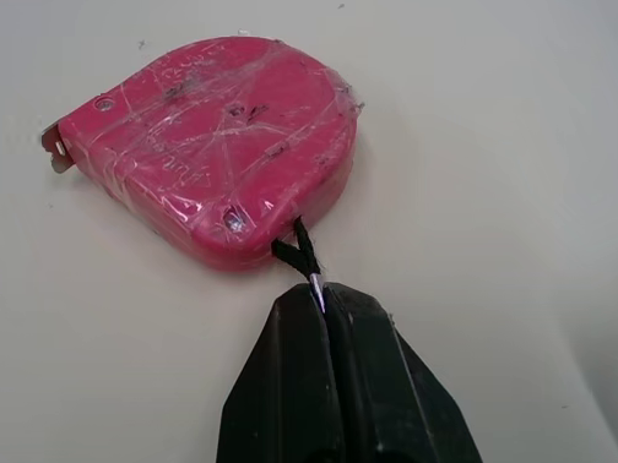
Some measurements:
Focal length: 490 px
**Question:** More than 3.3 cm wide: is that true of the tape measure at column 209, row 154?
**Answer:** yep

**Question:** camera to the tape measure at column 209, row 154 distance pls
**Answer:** 10.8 cm

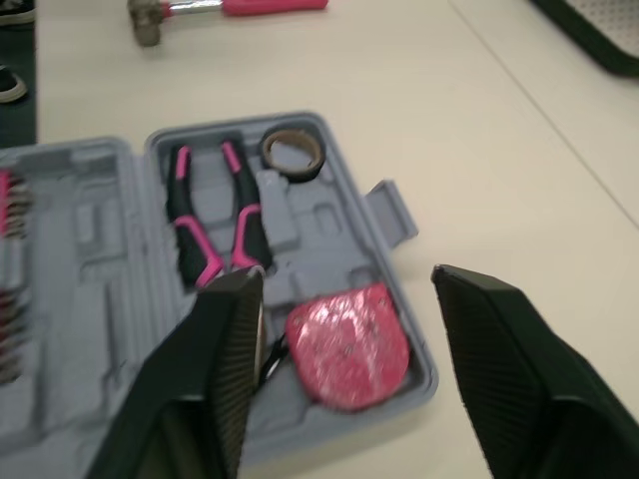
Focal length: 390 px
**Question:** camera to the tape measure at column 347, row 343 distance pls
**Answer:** 19.9 cm

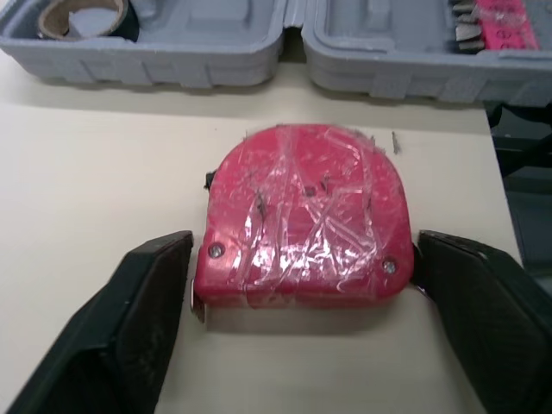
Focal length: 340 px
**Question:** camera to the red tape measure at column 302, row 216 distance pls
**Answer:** 8.9 cm

